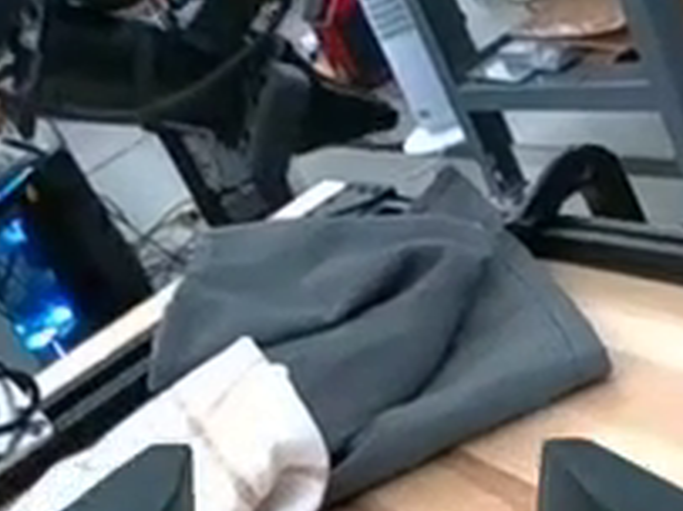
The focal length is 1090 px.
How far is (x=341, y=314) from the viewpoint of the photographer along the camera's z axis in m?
0.593

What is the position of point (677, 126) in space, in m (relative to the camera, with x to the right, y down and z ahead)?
(0.505, -0.194, 1.694)

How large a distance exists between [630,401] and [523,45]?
1.611m

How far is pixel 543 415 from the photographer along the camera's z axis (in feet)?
1.669

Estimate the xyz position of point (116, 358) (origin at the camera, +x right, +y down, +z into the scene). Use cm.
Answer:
(-17.0, 7.7, 80.6)

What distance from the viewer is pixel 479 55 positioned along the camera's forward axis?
219.1cm

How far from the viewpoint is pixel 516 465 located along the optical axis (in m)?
0.483

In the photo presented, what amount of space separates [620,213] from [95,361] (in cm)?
39.8

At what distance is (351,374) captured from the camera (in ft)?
1.779

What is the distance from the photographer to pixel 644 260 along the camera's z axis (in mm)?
580

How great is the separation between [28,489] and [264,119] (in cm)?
31.6

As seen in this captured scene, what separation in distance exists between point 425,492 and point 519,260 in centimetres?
17.5

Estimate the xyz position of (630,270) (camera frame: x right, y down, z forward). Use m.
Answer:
(0.152, 0.009, 0.587)

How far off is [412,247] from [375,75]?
140.41 inches

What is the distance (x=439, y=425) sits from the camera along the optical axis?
1.675 ft

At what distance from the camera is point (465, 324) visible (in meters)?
0.577

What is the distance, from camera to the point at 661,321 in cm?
53.5
